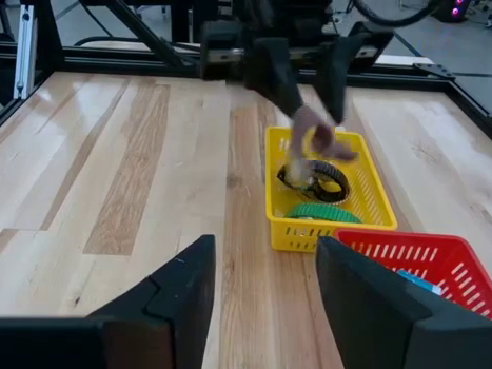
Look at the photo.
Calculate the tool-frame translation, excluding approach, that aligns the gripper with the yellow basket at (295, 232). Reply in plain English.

The sideways and vertical offset from the gripper's axis to the yellow basket at (295, 232) is 4.3 cm to the right and 8.6 cm down.

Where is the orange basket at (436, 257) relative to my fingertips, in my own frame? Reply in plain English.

In the end effector's own frame, reaching the orange basket at (436, 257) takes a move of 16.1 cm to the right, 10.0 cm down and 15.6 cm forward.

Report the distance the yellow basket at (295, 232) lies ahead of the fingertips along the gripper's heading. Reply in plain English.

Measured along the approach axis, the fingertips are short of the yellow basket at (295, 232) by 17.6 cm.

